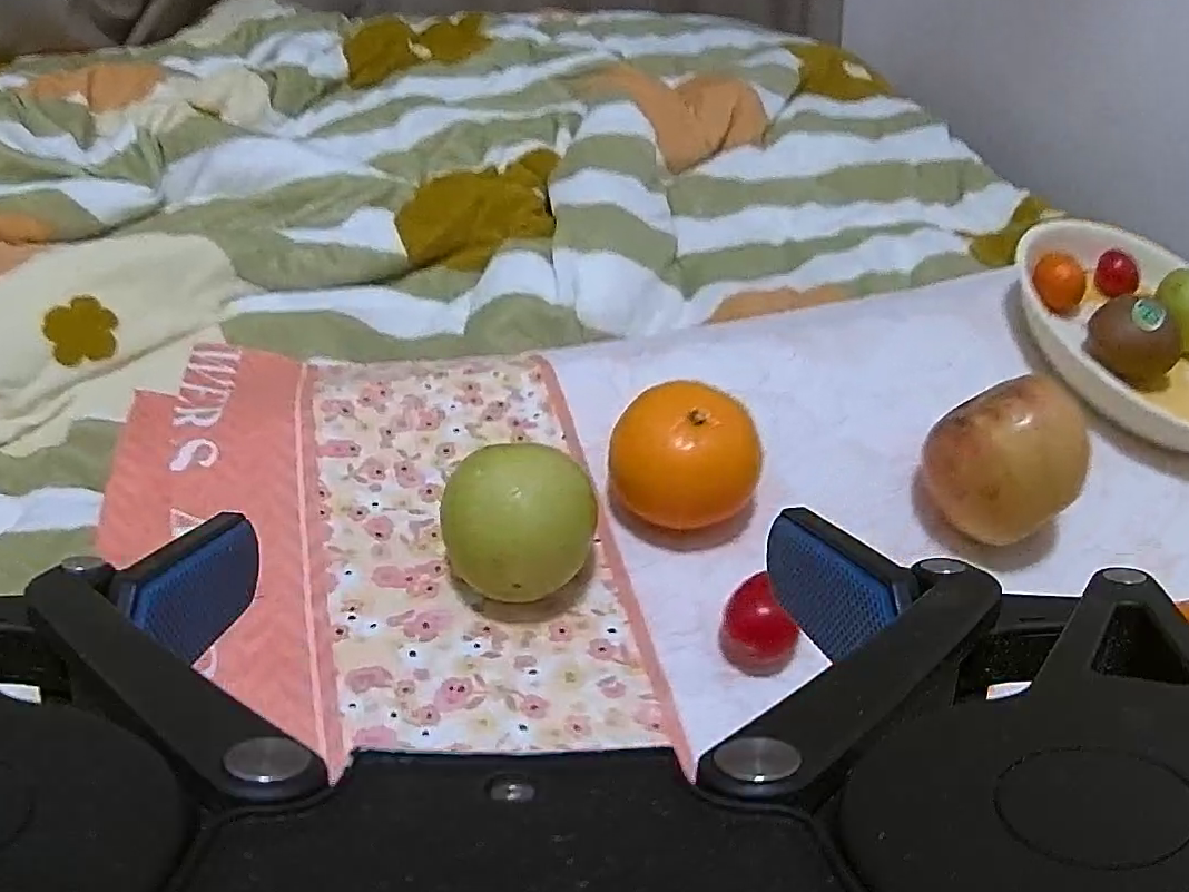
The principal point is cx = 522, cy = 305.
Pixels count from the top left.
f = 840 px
### What are the coordinates, in mm, of the green apple in a camera-centered frame with axes x right, y forward, z up?
(1, 267, -61)

